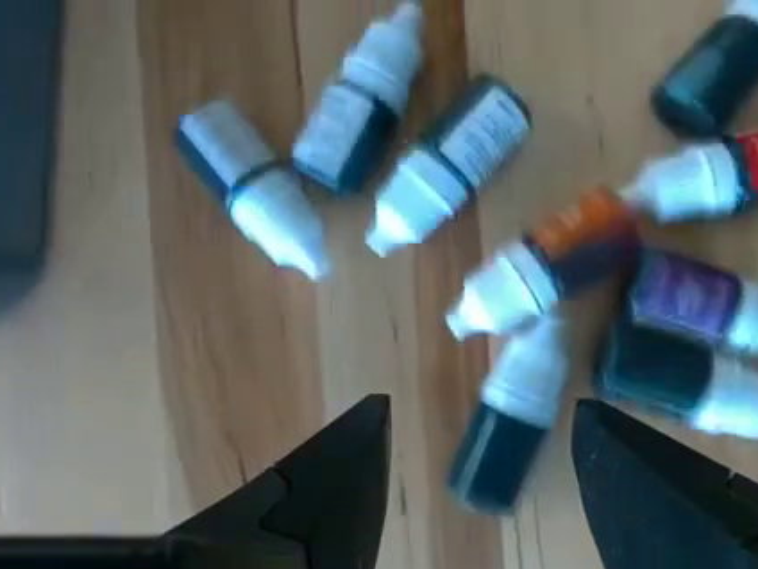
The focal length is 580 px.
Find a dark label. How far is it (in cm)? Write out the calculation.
Position in the image: (683, 294)
Edges: (636, 282), (733, 312)
Span in the image = sqrt((733 - 636)**2 + (312 - 282)**2) = 102 px
True span ~ 2.3 cm
Distance from the camera = focal length * true span / span in the image = 580 * 2.3 / 102 = 13.1 cm
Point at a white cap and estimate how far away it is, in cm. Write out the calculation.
Position in the image: (422, 195)
Edges: (368, 245), (445, 168)
Span in the image = sqrt((445 - 368)**2 + (245 - 168)**2) = 109 px
True span ~ 2.6 cm
Distance from the camera = focal length * true span / span in the image = 580 * 2.6 / 109 = 13.8 cm
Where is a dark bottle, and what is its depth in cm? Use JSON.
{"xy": [748, 42], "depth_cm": 12.9}
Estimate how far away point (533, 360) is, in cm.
13.5
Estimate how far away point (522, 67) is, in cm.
14.9
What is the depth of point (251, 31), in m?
0.153
